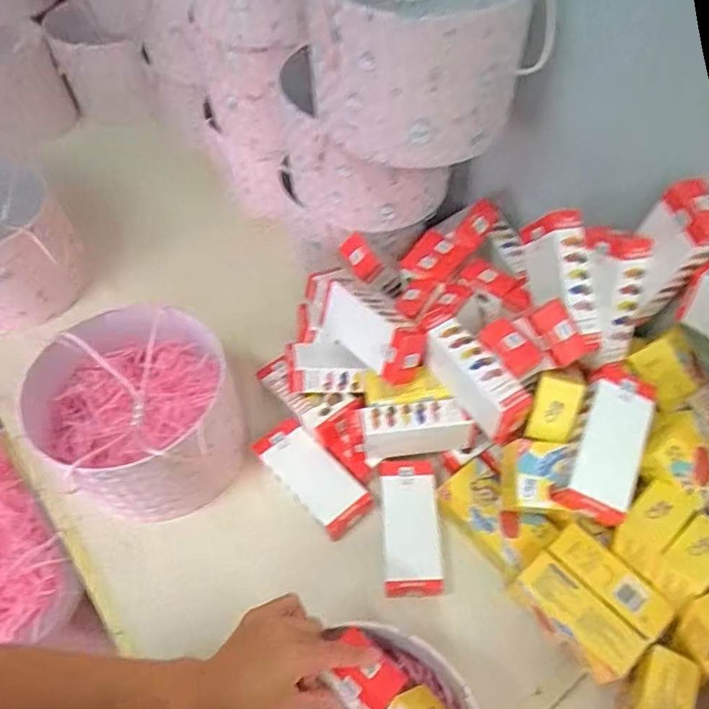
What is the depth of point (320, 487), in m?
0.675
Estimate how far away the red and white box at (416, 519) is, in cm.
66.4
